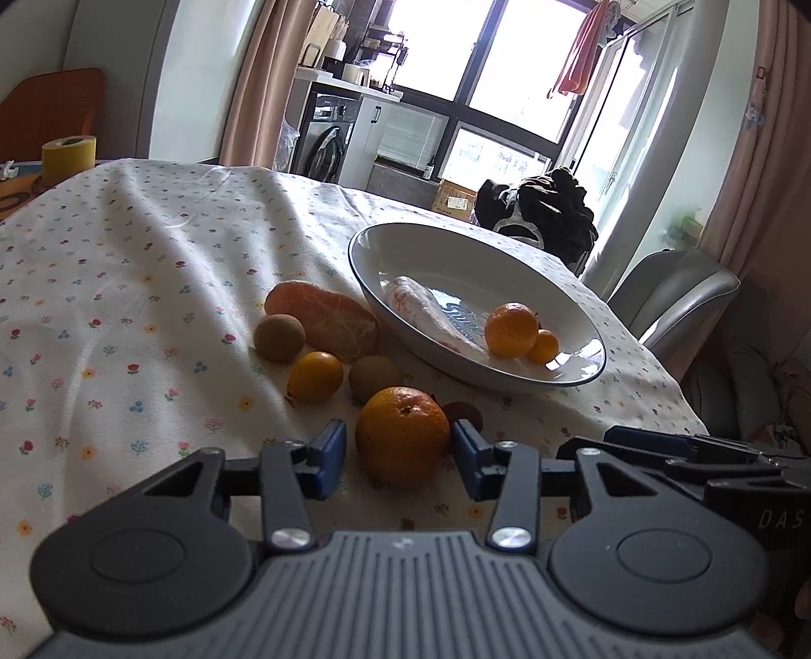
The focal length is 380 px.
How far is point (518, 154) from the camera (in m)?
2.469
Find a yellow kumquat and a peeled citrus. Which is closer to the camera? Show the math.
Yellow kumquat: pixel (315, 376), depth ≈ 17.3 cm
Peeled citrus: pixel (325, 320), depth ≈ 21.4 cm
Depths: 17.3 < 21.4
Closer to the camera: yellow kumquat
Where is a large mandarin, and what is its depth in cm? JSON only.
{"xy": [403, 436], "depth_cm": 13.5}
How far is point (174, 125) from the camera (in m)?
0.739
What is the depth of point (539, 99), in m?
2.168
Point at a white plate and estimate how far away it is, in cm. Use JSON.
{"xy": [385, 239], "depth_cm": 29.9}
